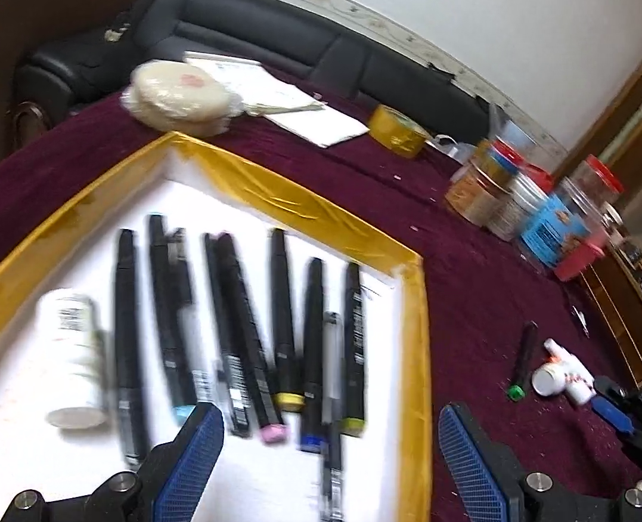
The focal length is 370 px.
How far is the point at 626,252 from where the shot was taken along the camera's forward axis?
1128mm

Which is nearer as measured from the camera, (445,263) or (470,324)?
(470,324)

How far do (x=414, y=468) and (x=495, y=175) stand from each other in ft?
1.495

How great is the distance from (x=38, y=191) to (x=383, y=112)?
0.549m

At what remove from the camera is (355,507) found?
0.530 feet

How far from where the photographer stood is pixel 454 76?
150.3 cm

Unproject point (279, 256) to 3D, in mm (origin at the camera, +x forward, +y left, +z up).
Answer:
(258, 29, 4)

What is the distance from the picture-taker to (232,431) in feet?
0.535

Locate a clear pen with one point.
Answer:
(332, 426)

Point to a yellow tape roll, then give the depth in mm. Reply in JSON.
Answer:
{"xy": [397, 129], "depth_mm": 597}

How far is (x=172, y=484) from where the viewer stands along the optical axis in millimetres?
69

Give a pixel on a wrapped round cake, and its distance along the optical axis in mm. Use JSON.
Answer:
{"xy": [182, 95], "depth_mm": 308}

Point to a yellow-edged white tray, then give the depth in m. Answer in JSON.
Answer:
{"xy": [418, 337], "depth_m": 0.230}

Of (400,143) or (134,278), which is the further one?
(400,143)

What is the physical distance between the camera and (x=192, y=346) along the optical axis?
18.4 cm

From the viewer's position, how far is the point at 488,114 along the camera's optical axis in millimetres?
1499

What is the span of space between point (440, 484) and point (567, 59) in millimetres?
2044

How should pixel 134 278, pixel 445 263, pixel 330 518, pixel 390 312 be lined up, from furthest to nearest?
pixel 445 263 > pixel 390 312 > pixel 134 278 > pixel 330 518

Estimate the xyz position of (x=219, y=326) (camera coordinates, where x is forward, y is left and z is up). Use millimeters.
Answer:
(199, 57, -36)

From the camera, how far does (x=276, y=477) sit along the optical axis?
0.157 m

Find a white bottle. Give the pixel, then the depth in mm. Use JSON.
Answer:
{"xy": [71, 355], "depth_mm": 124}

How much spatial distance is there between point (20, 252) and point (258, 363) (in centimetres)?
13.7
